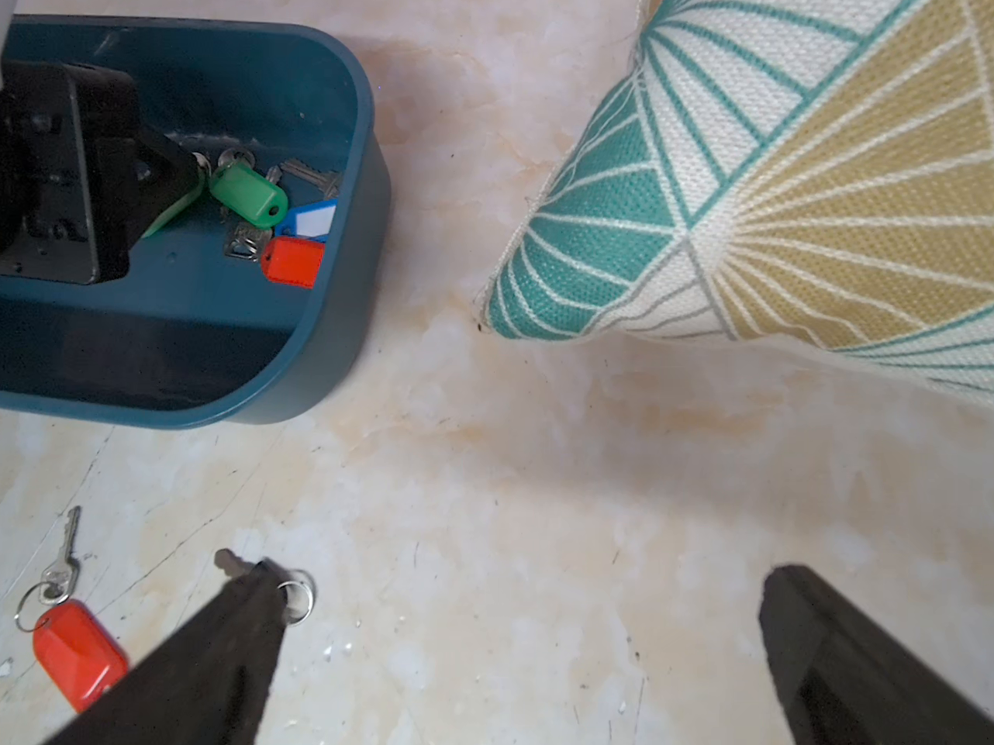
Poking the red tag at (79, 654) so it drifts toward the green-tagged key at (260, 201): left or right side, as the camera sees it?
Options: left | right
left
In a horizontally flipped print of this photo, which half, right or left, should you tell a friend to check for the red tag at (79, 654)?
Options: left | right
right
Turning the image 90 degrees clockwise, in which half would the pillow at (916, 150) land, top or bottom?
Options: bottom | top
bottom
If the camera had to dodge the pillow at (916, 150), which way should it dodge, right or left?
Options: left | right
left
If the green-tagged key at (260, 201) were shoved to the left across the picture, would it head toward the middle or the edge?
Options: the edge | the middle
the edge
